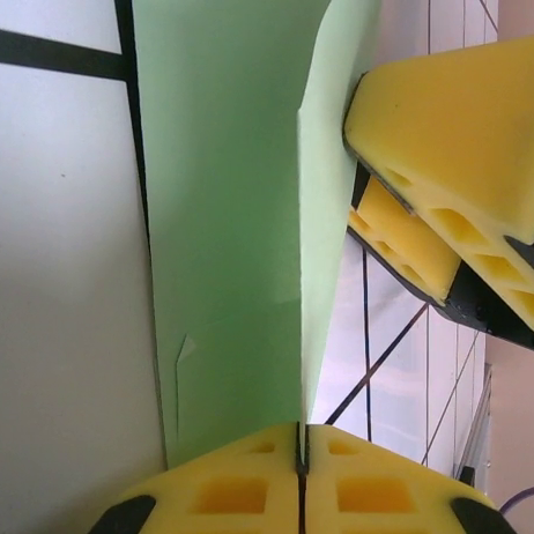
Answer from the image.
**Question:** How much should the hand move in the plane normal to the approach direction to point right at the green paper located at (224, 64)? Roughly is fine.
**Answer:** left: 0.02 m, then up: 0.07 m

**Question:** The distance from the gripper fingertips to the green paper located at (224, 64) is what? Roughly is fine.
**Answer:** 0.08 m

